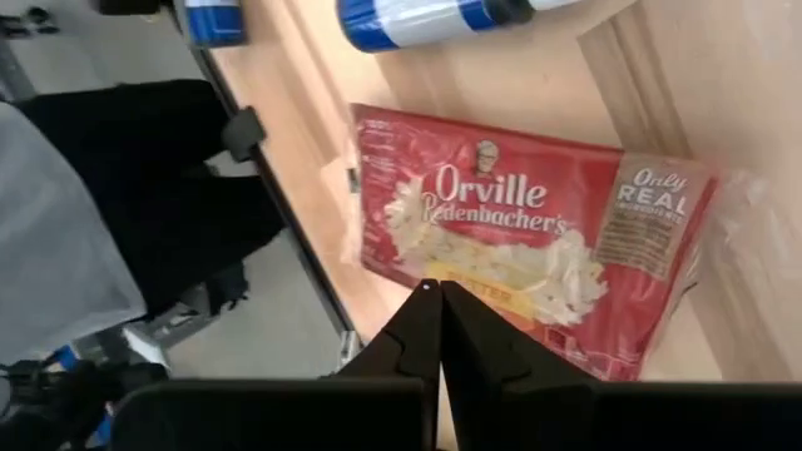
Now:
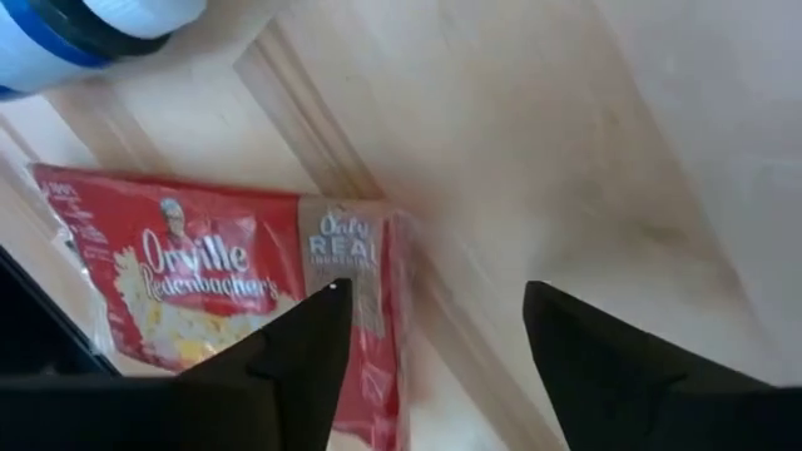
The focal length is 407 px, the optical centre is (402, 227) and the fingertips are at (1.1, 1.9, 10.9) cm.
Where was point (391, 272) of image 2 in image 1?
[700, 224]
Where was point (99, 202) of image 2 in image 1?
[411, 138]
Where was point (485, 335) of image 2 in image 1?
[753, 299]
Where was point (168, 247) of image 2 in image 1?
[467, 180]
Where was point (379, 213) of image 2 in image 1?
[706, 172]
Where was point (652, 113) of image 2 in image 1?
out of view
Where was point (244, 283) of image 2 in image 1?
[530, 218]
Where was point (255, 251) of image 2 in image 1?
[556, 192]
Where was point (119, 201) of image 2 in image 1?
[433, 139]
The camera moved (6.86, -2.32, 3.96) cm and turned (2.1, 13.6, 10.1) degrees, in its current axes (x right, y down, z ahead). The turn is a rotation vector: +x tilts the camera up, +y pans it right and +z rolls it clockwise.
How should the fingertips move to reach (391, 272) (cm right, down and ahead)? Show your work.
Same point in image 1: (700, 224)
Lens distortion: small
With the camera's turn undone = (700, 224) rotated by (-2.1, -13.6, -10.1) degrees = (569, 201)
Parallax in x = 569 − 391 = 178 px
Pixels from centre = 569 − 402 = 167 px
Depth = (focal length × move right − pixels from centre × move ahead) / parallax = (407 × 6.86 − 167 × 3.96) / 178 = (2792.02 − 661.32) / 178 = 2130.7 / 178 = 12.0 cm
Right of the camera = (x − centre x) × depth / focal length = (391 − 402) × 12.0 / 407 = -0.3 cm
Down from the camera = (y − centre y) × depth / focal length = (272 − 227) × 12.0 / 407 = 1.3 cm
From the fingertips = (right, down, depth) − fingertips = (-0.3, 1.3, 12.0) − (1.1, 1.9, 10.9) = (-1.4, -0.6, 1.1) cm
If I closed now, would that point be between the fingertips? maybe
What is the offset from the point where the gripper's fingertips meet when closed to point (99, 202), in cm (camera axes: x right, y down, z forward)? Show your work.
Same point in image 1: (411, 138)
Lens distortion: small
With the camera's turn undone = (411, 138) rotated by (-2.1, -13.6, -10.1) degrees = (299, 160)
Parallax in x = 299 − 99 = 200 px
Pixels from centre = 299 − 402 = -103 px
Depth = (focal length × move right − pixels from centre × move ahead) / parallax = (407 × 6.86 − (-103) × 3.96) / 200 = (2792.02 − (-407.88)) / 200 = 3199.9 / 200 = 16.0 cm
Right of the camera ≈ -12.1 cm
Down from the camera ≈ -1.0 cm
From the fingertips = (right, down, depth) − fingertips = (-12.1, -1.0, 16.0) − (1.1, 1.9, 10.9) = (-13.2, -2.9, 5.1) cm
If I closed now, would that point be between the fingertips? no
